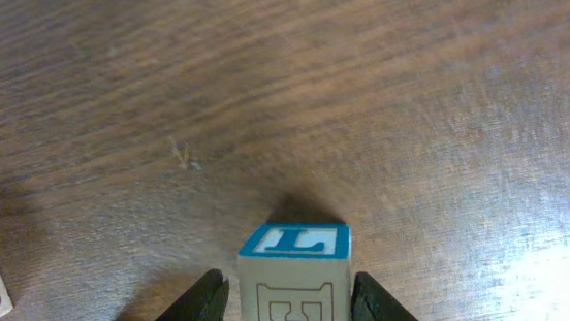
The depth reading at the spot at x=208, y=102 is 119 millimeters.
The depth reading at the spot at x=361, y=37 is 109 millimeters.
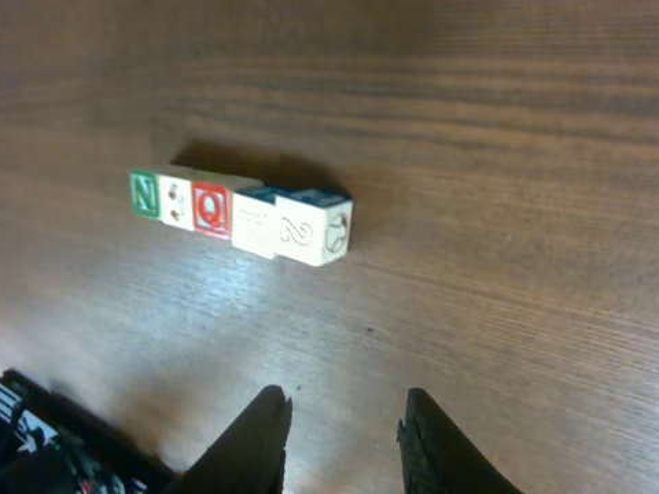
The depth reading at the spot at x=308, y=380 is 289 millimeters.
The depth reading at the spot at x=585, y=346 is 189 millimeters.
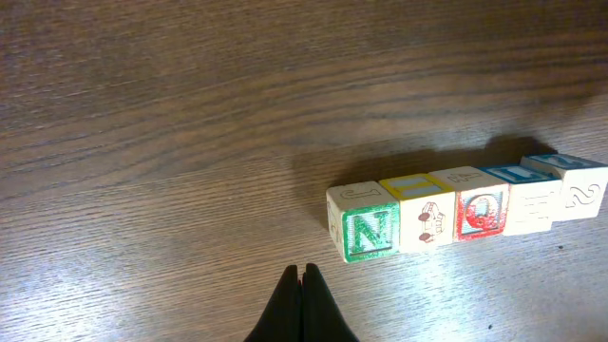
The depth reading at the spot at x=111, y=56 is 137 millimeters.
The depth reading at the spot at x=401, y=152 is 176 millimeters.
